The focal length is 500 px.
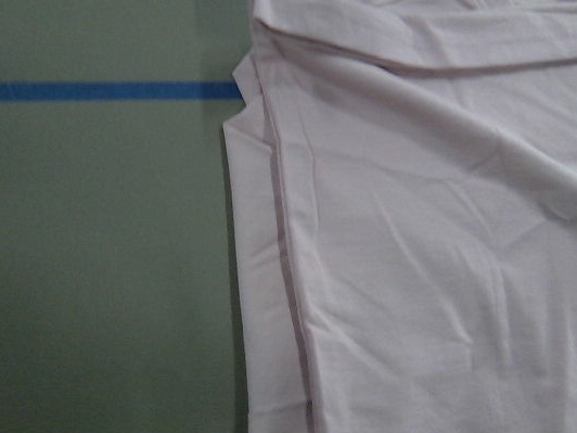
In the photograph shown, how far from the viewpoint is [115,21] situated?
0.815 feet

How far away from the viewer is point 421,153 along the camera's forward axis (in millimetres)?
247

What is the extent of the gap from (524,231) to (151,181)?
0.177 meters

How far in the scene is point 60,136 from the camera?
227 millimetres

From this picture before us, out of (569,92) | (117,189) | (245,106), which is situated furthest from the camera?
(569,92)

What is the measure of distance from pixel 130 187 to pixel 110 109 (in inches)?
1.59

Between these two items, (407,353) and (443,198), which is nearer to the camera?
(407,353)

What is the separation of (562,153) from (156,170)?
0.666ft

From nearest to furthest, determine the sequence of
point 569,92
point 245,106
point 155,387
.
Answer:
point 155,387 < point 245,106 < point 569,92

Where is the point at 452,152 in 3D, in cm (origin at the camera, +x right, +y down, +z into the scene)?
(8.1, -3.2, 24.9)

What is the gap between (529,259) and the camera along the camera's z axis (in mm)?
238

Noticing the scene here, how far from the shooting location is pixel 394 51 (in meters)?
0.261

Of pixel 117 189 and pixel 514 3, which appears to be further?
pixel 514 3

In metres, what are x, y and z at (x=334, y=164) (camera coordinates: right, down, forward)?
(0.022, -0.025, 0.239)

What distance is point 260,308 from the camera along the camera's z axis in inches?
8.46

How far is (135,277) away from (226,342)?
47 mm

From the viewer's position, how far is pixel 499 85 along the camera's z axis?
0.266 m

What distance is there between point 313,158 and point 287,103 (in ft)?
0.102

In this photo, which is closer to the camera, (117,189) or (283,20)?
(117,189)

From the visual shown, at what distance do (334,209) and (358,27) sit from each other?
3.90 inches

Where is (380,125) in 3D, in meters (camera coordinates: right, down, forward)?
(0.045, -0.045, 0.250)

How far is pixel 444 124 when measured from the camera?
0.253 metres

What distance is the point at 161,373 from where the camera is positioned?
0.665 feet
